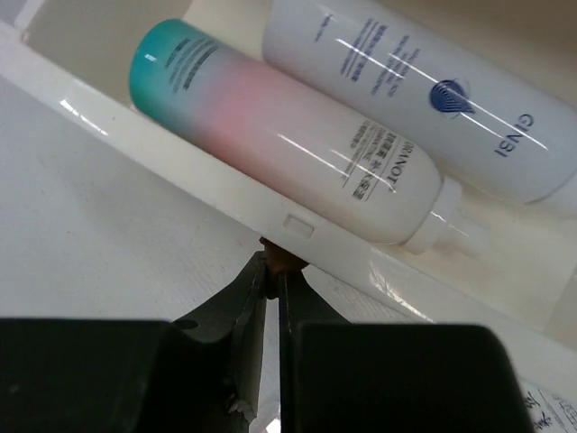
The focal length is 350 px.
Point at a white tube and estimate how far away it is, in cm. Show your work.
Location: (271, 126)
Opposite edges: (136, 53), (486, 244)
Span in pixels = sqrt((486 - 136)**2 + (244 - 53)**2) = 399 px
Physical span ~ 16.9 cm
Distance = focal length * physical span / span in pixels = 350 * 16.9 / 399 = 14.8 cm
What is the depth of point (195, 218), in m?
0.261
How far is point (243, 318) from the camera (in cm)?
8.8
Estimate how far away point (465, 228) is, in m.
0.149
